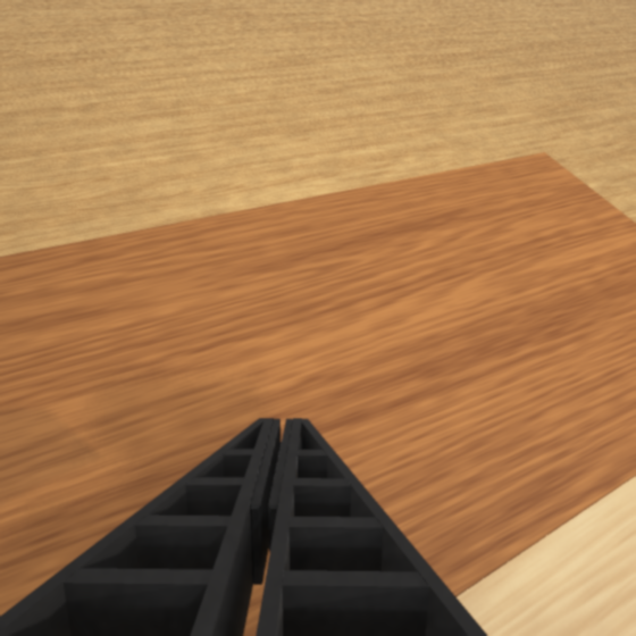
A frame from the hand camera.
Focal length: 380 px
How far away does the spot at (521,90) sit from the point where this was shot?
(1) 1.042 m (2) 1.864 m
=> 2
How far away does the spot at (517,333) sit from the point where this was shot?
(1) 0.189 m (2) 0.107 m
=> 1
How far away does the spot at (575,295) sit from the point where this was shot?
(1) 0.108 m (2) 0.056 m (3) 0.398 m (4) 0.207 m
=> 4
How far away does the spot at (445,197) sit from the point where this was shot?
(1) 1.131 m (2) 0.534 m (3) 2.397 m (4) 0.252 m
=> 4
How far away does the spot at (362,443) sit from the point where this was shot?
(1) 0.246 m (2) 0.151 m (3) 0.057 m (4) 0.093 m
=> 2
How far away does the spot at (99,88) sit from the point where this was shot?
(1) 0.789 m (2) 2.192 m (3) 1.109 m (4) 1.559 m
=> 4
